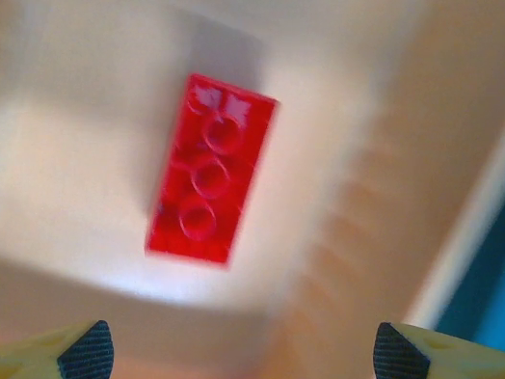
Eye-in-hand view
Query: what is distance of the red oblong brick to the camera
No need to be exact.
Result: It's 13 cm away.
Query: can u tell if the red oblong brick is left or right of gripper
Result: Looks like left.
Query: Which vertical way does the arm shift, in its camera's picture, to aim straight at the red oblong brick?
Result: I'd say up.
